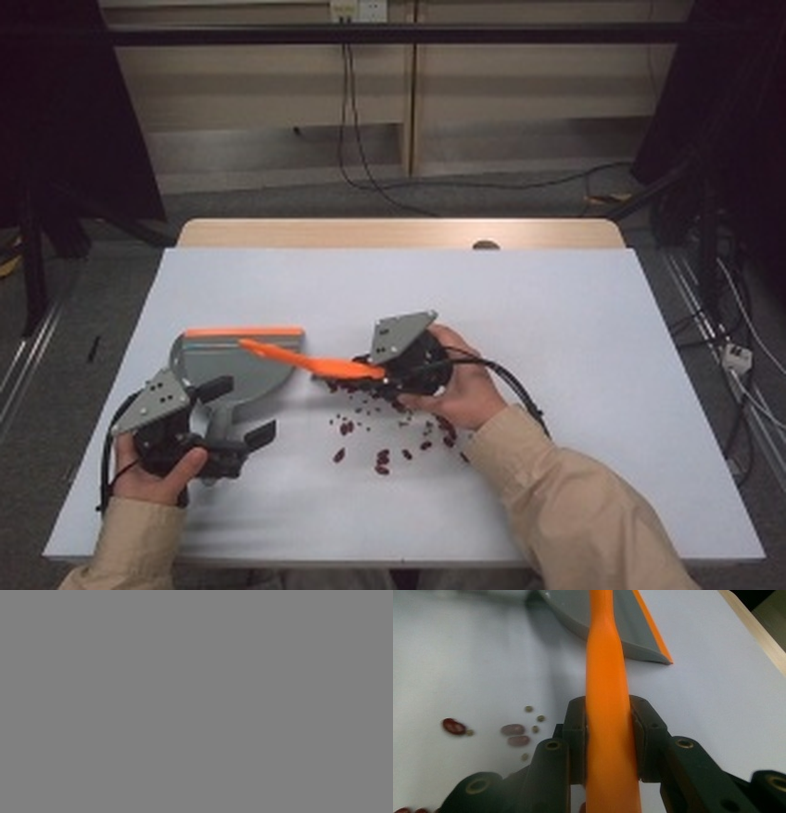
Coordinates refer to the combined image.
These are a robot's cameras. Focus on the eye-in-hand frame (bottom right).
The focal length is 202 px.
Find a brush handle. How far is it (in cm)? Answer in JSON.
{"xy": [606, 683], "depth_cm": 9.2}
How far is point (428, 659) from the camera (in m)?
0.16
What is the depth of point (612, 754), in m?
0.08
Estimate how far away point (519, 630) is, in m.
0.20
